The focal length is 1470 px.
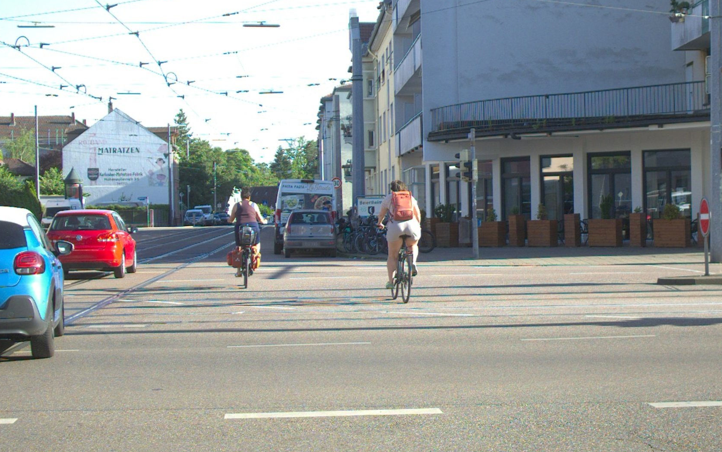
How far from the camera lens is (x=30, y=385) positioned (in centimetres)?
1207

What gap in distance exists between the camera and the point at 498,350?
47.2 ft

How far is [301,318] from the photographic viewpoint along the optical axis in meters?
18.5

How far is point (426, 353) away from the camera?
14.2 metres

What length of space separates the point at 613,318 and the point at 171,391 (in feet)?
24.3

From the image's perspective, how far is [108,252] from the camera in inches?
1194

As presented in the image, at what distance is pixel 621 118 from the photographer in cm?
4387

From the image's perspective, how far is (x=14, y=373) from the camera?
12.9 metres

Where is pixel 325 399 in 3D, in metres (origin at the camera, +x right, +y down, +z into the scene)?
(-0.26, 1.29, 11.06)

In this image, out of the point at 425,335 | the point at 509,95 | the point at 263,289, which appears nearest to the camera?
the point at 425,335

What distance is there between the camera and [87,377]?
41.3ft

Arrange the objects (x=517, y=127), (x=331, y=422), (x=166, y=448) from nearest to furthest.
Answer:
(x=166, y=448), (x=331, y=422), (x=517, y=127)

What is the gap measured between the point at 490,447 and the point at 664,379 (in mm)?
3635

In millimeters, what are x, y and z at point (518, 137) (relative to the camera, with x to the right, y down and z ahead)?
(5378, -3005, 50184)

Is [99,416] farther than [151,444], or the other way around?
[99,416]

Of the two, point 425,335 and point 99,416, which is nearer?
point 99,416

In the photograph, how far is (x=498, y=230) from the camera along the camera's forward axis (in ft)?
157

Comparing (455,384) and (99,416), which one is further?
(455,384)

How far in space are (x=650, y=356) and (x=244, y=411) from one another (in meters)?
4.78

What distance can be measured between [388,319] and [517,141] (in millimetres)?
34038

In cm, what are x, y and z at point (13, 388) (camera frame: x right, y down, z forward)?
(-277, 129, 1183)

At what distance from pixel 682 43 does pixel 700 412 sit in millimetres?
43683

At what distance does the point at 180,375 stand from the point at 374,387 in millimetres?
1906
